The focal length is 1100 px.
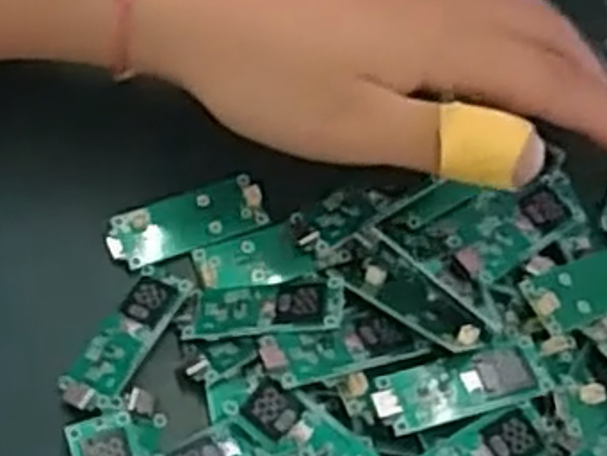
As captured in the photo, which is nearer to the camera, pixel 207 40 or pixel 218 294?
pixel 207 40

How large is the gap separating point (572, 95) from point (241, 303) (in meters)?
0.112

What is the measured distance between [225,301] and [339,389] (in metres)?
0.045

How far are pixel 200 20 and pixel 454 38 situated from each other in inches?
2.82

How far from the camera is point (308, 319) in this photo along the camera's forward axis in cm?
32.1

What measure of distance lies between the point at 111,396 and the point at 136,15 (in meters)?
0.109

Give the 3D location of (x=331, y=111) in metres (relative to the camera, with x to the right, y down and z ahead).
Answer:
(0.007, -0.031, 0.303)

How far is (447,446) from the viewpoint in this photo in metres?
0.310

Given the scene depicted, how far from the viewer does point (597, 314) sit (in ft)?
1.126

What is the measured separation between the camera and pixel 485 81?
31.9 centimetres

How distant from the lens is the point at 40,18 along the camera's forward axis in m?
0.307

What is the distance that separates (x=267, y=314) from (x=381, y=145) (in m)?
0.060

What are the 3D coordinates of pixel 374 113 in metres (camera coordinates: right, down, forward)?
(0.019, -0.031, 0.303)

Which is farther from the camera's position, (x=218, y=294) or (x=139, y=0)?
(x=218, y=294)

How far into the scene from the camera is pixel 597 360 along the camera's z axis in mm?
332

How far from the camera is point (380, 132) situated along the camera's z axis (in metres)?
0.306

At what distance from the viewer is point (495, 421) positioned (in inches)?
12.33

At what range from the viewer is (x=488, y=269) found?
13.41 inches

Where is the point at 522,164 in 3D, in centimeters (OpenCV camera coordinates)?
(5.7, -1.6, 29.8)

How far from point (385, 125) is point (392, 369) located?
0.231ft
